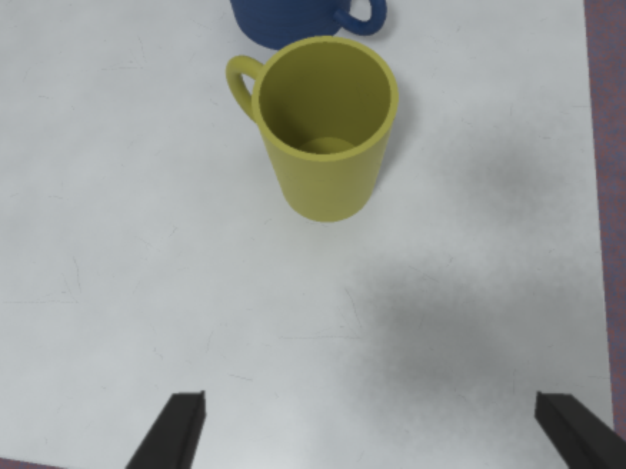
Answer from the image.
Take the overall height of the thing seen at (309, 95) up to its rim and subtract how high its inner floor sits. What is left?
9.1 centimetres
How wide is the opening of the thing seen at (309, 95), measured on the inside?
6.5 centimetres
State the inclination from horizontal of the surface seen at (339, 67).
87 degrees
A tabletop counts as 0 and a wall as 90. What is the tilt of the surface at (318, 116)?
87 degrees
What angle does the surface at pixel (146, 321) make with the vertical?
90 degrees
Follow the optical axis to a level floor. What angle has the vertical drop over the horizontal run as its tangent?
71 degrees
